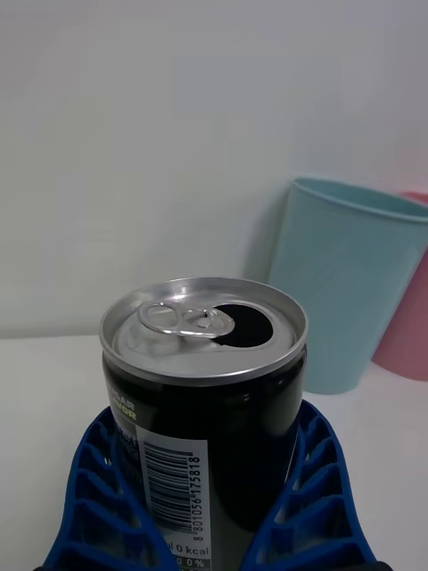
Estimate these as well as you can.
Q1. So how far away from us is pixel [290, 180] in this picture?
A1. 43.7 cm.

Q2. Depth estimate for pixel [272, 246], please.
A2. 47.2 cm.

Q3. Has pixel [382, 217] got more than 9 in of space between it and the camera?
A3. Yep.

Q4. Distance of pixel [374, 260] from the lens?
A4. 33.3 cm.

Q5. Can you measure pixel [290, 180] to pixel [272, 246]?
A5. 8.7 cm.

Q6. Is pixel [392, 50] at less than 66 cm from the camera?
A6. Yep.

